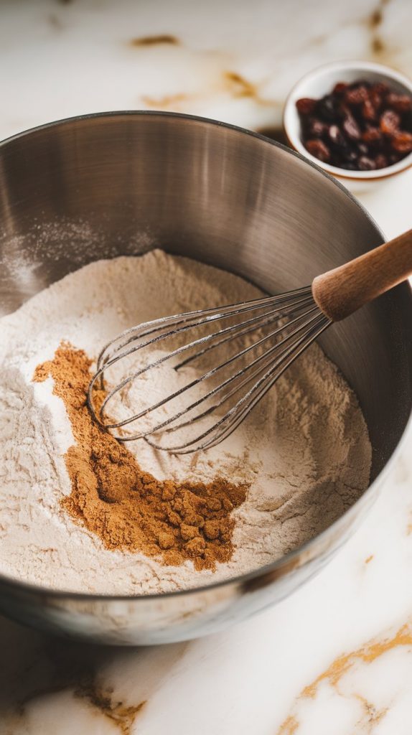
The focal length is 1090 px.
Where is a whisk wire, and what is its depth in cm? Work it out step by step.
Pixel: (232, 386)
Endpoints: (96, 419), (321, 313)
Apparent size = sqrt((321 - 96)^2 + (419 - 313)^2) = 249 px
Physical size ≈ 12.7 cm
Distance = focal length * physical size / apparent size = 1090 * 12.7 / 249 = 55.6 cm
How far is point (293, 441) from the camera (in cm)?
55.6
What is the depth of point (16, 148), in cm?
56.5
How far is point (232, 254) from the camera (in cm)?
61.8
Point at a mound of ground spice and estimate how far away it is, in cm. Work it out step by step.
Pixel: (134, 489)
Endpoints: (33, 376), (214, 568)
Apparent size = sqrt((214 - 33)^2 + (568 - 376)^2) = 264 px
Physical size ≈ 12.6 cm
Distance = focal length * physical size / apparent size = 1090 * 12.6 / 264 = 52.0 cm
